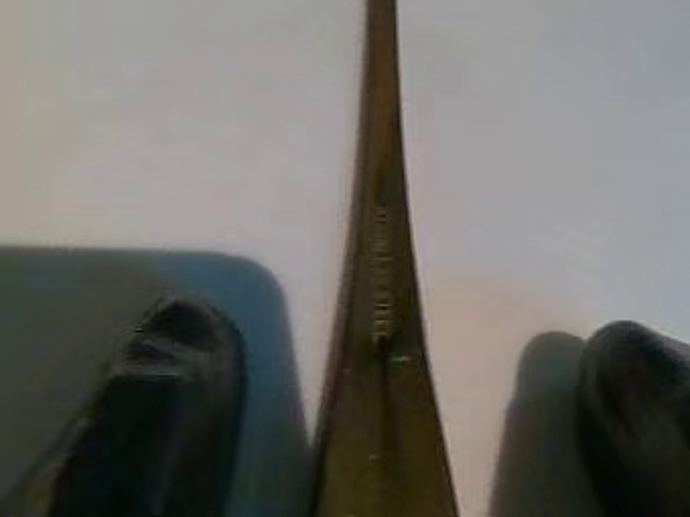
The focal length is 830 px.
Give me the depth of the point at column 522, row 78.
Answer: Approx. 0.135 metres.
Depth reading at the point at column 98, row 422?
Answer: Approx. 0.074 metres.
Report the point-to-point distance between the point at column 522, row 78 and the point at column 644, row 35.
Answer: Approx. 0.025 metres.
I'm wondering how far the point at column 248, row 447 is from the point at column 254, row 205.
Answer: Approx. 0.037 metres.
